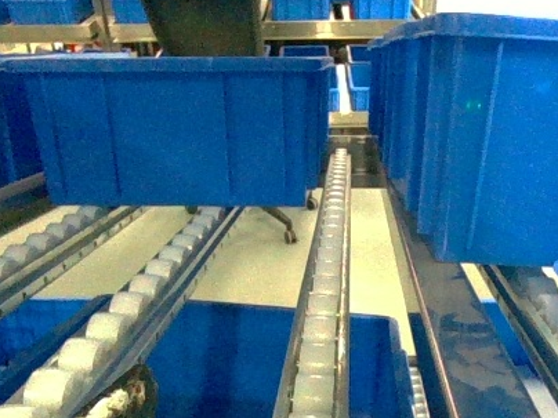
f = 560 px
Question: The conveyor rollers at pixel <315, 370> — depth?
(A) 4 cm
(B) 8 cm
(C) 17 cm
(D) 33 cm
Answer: (D) 33 cm

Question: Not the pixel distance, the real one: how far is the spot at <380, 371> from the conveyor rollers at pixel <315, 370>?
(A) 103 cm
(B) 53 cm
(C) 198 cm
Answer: (B) 53 cm

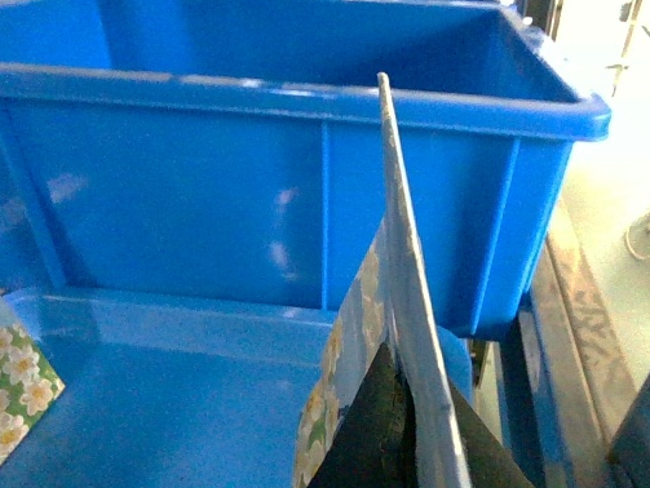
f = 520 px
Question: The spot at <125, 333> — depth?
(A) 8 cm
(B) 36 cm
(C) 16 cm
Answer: (B) 36 cm

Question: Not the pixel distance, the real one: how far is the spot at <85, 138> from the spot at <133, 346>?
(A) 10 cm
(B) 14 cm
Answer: (B) 14 cm

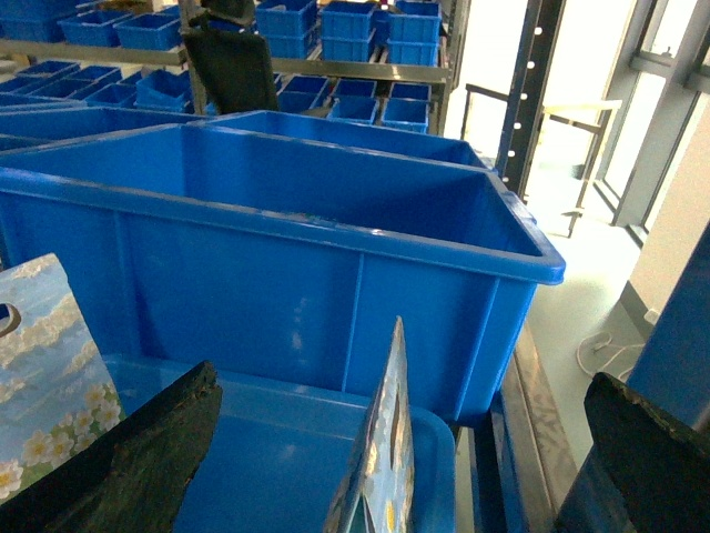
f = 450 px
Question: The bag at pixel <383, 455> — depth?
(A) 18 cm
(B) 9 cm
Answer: (A) 18 cm

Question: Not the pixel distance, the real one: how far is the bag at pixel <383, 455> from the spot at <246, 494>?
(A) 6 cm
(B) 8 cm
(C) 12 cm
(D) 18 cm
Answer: (D) 18 cm

